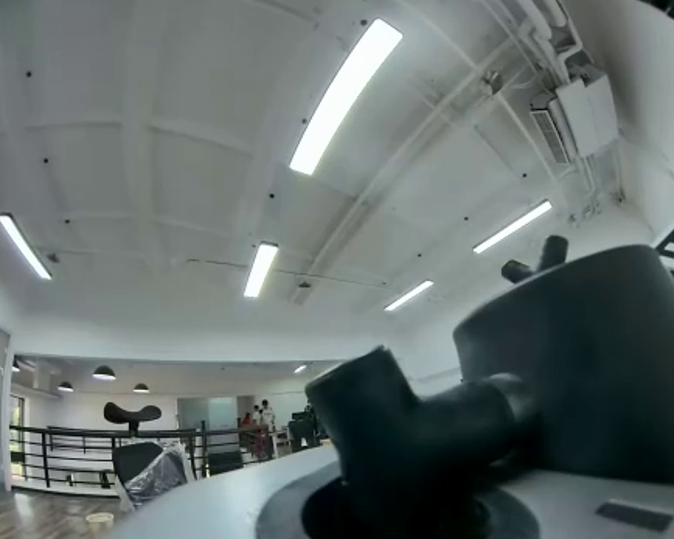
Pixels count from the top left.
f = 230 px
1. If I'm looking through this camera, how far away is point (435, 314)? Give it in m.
5.32 meters
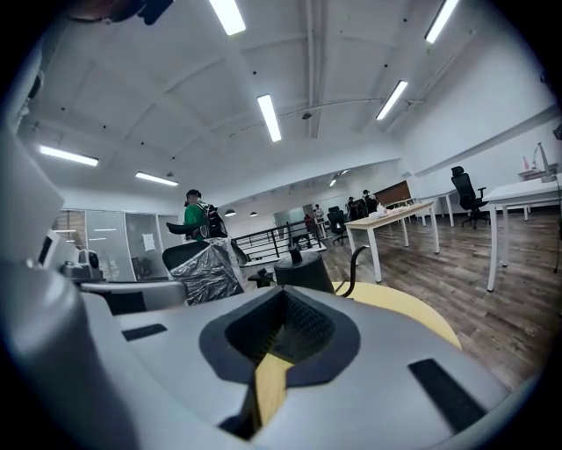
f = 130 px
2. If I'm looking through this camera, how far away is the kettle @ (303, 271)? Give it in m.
0.24 meters
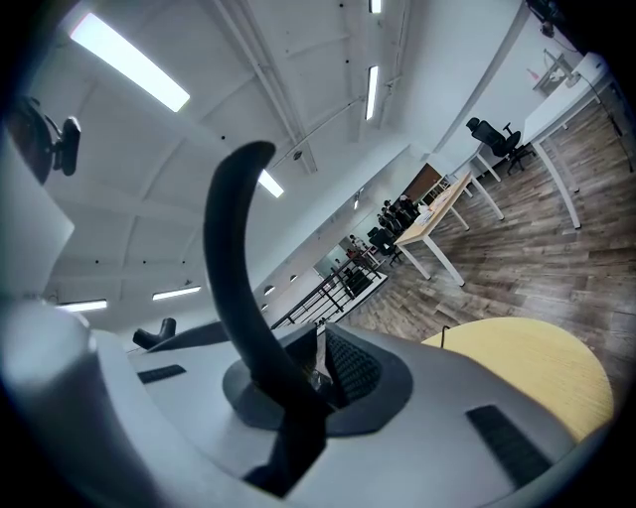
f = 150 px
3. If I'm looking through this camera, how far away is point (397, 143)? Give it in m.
3.72 meters
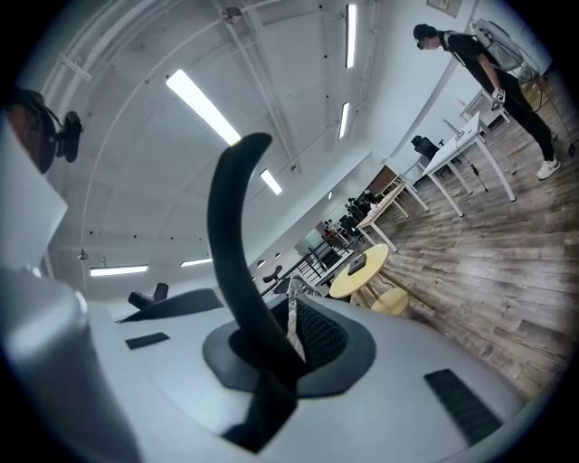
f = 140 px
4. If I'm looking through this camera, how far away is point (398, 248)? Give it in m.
2.19 meters
